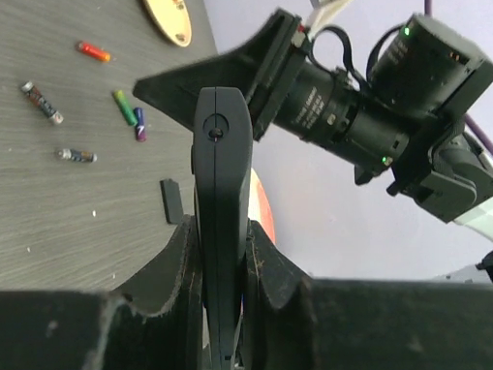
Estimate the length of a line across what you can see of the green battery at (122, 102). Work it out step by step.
Actual size ≈ 4.4 cm
Edge pixels: (116, 90), (134, 125)
Size in pixels = sqrt((134 - 116)^2 + (125 - 90)^2) = 39 px
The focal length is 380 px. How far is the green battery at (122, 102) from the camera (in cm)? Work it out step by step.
Distance = focal length * actual size / size in pixels = 380 * 4.4 / 39 = 42.9 cm
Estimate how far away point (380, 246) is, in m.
0.81
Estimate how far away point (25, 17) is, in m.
0.34
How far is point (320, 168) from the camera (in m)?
0.83
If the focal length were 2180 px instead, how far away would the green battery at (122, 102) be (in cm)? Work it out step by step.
Distance = focal length * actual size / size in pixels = 2180 * 4.4 / 39 = 245.9 cm
